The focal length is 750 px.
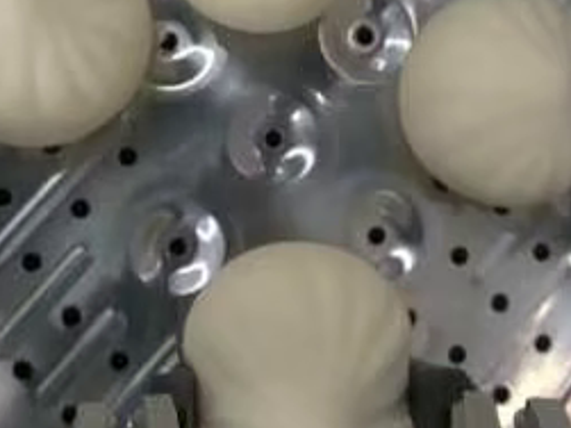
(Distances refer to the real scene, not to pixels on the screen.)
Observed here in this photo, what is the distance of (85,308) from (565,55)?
7.11 inches

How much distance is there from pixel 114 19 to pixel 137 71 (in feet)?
0.063

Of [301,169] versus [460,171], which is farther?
[301,169]

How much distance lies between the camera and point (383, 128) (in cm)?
27.7

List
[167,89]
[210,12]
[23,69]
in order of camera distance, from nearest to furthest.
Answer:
[23,69] < [210,12] < [167,89]

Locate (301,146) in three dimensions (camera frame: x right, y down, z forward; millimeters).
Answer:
(6, -24, 272)

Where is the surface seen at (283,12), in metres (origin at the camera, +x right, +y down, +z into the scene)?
(-0.001, -0.064, 0.240)

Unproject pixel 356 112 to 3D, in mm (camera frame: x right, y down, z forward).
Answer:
(26, -37, 277)

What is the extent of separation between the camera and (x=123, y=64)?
0.239 meters

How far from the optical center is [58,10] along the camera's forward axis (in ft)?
0.729

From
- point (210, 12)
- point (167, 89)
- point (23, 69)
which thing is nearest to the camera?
point (23, 69)

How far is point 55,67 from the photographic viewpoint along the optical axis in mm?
225

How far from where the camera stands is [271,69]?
0.899 ft

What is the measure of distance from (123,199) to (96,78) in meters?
0.050

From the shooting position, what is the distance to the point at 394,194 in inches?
10.80

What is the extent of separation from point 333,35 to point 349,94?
0.022 meters

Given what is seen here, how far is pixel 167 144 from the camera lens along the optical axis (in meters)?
0.268

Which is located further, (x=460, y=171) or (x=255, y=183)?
(x=255, y=183)

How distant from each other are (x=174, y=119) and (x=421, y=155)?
0.291ft

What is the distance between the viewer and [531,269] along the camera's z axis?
274 mm

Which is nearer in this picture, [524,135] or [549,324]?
[524,135]

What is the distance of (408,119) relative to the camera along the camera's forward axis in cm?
25.4

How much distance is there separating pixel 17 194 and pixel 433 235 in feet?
0.490
